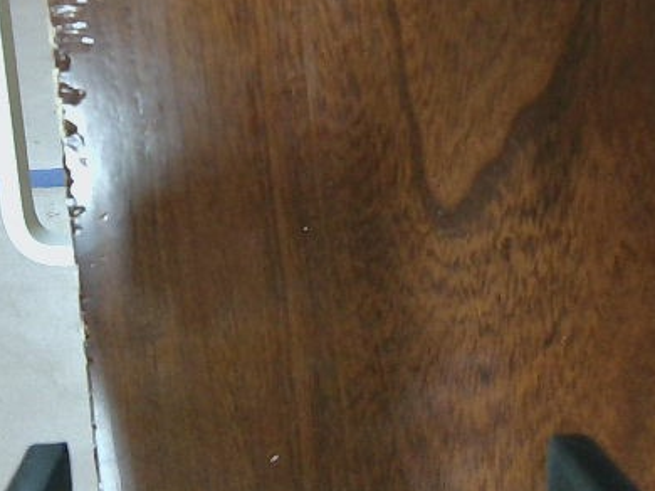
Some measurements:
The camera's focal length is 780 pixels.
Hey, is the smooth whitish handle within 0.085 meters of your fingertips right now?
nope
